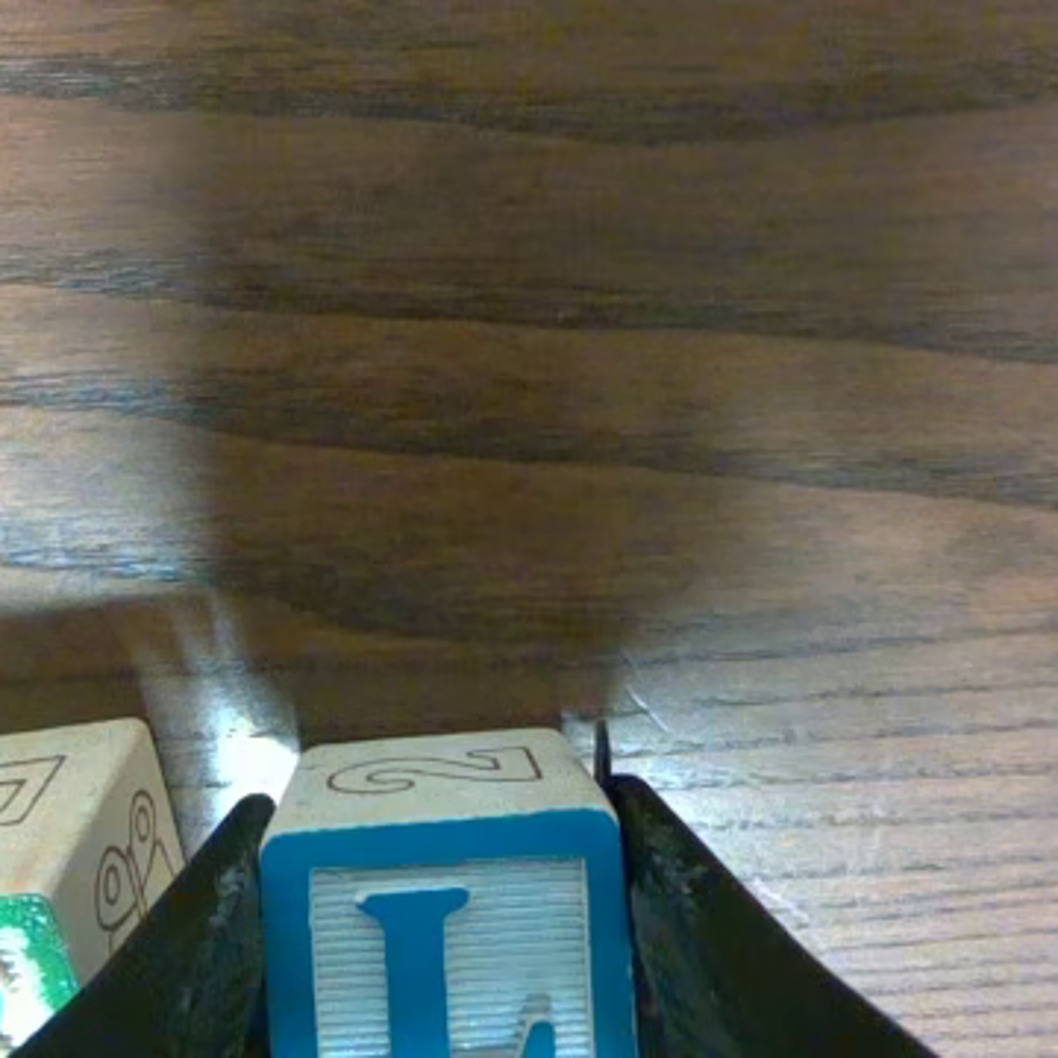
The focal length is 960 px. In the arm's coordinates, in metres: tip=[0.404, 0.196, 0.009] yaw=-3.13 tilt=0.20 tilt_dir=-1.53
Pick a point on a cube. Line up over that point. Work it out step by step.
Cube: at (442, 841)
Going straight down, the gripper lands at: (419, 873)
Error right in the image ~ 0.001 m
Error up in the image ~ 0.011 m
Image right, in the arm's axes = (cos(yaw), sin(yaw)) = (cos(-3.13), sin(-3.13)) = (-1.000, -0.012)
Image up, in the arm's axes = (-sin(yaw), cos(yaw)) = (0.012, -1.000)
Move = error right * image right + error up * image up = 0.001 * (-1.000, -0.012) + 0.011 * (0.012, -1.000) = (-0.001, -0.011) m
New position = tip + move = (0.404, 0.196) + (-0.001, -0.011) = (0.403, 0.185) m
Length of the move = sqrt((-0.001)**2 + (-0.011)**2) = 0.011 m
Lined up before moving (within 0.02 m)? 0.011 < 0.02, so yes
